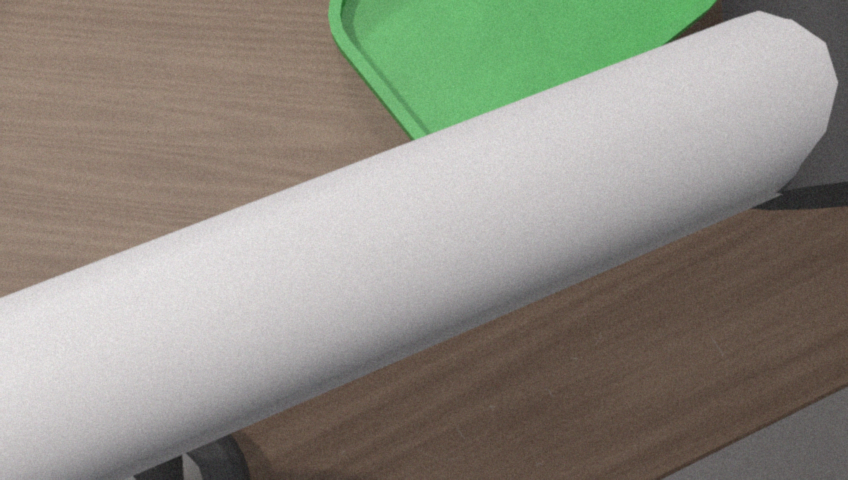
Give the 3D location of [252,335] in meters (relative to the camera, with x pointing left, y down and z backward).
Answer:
(0.037, 0.021, -0.390)

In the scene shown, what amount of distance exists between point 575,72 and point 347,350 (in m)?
0.44

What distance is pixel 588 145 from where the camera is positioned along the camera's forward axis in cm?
42.6

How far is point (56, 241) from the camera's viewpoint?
818mm

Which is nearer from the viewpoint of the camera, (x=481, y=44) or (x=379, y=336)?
(x=379, y=336)

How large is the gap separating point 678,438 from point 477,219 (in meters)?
0.42

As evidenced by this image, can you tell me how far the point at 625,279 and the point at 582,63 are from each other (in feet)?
0.33

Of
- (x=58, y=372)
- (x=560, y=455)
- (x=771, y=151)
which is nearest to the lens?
(x=58, y=372)

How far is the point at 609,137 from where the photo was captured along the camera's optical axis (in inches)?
16.87

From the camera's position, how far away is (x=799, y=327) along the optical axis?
0.82 m

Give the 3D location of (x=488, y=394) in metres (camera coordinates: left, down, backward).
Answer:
(-0.029, 0.070, -0.813)

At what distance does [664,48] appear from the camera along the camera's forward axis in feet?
1.49

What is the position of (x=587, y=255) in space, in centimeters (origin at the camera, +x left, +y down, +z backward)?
(-3.9, 0.4, -43.0)

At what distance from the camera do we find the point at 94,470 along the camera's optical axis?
38.3cm

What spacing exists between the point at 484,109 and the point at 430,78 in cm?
2.8

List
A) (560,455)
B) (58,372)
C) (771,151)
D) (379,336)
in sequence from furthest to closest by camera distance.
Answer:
(560,455) > (771,151) > (379,336) > (58,372)

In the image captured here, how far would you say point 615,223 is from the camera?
429 mm

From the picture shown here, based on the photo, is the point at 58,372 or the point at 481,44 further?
the point at 481,44

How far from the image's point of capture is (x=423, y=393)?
2.668 feet

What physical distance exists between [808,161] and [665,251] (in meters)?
0.37

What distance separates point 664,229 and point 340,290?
0.09 metres

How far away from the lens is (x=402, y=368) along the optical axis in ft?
2.67
